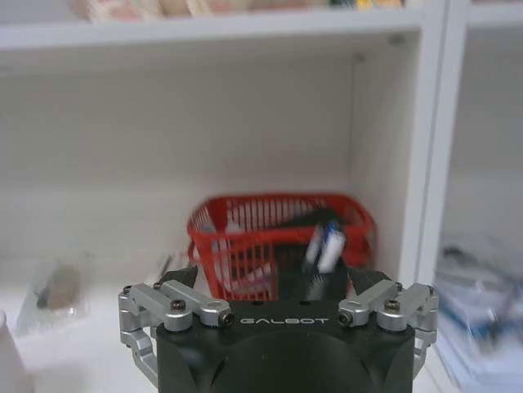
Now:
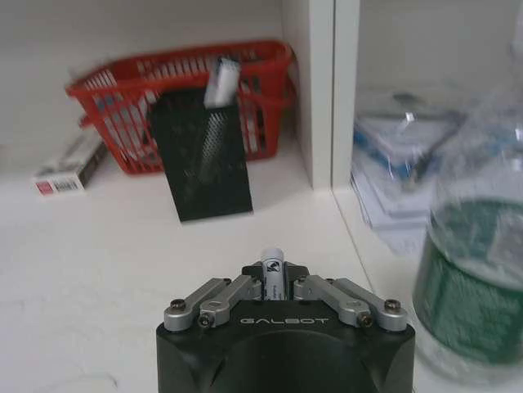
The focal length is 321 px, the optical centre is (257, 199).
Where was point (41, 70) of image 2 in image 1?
[145, 199]
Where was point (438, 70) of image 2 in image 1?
[477, 223]
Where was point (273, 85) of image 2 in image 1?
[356, 243]
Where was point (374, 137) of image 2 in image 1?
[445, 295]
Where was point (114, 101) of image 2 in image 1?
[226, 245]
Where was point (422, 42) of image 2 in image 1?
[462, 201]
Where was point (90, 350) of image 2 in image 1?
out of view
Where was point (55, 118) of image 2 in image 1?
[144, 237]
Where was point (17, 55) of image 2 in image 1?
[130, 187]
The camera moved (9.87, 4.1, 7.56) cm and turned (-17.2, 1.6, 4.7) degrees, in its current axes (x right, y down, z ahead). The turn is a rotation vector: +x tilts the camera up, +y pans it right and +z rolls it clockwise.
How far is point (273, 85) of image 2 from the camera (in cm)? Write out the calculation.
Match in image 1: (356, 243)
Lens distortion: small
With the camera's turn undone = (356, 243) rotated by (17.2, -1.6, -4.7) degrees = (346, 138)
Shift in x = 346 - 273 = 73 px
Pixels from centre = 346 - 257 = 89 px
Depth = (focal length * move right - pixels from centre * move ahead) / shift = (321 * 9.87 - 89 * 7.56) / 73 = (3168.27 - 672.84) / 73 = 2495.43 / 73 = 34.2 cm
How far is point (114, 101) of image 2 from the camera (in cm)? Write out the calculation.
Match in image 1: (226, 245)
Lens distortion: small
With the camera's turn undone = (226, 245) rotated by (17.2, -1.6, -4.7) degrees = (217, 151)
Shift in x = 217 - 114 = 103 px
Pixels from centre = 217 - 257 = -40 px
Depth = (focal length * move right - pixels from centre * move ahead) / shift = (321 * 9.87 - (-40) * 7.56) / 103 = (3168.27 - (-302.4)) / 103 = 3470.67 / 103 = 33.7 cm
